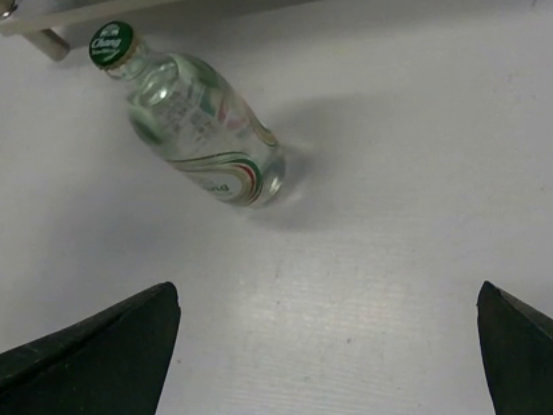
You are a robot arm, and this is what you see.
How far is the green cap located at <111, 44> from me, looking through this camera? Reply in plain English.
The estimated depth of the green cap located at <111, 44> from the camera is 284 mm.
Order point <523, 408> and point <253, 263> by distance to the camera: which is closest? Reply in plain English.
Comparing point <523, 408> with point <253, 263>, the nearer to the camera is point <523, 408>.
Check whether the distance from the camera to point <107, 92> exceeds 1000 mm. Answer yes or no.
no
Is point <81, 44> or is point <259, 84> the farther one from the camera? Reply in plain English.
Of the two, point <81, 44> and point <259, 84>, the farther is point <81, 44>.
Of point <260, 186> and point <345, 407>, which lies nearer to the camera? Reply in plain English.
Of the two, point <260, 186> and point <345, 407>, the one nearest the camera is point <345, 407>.
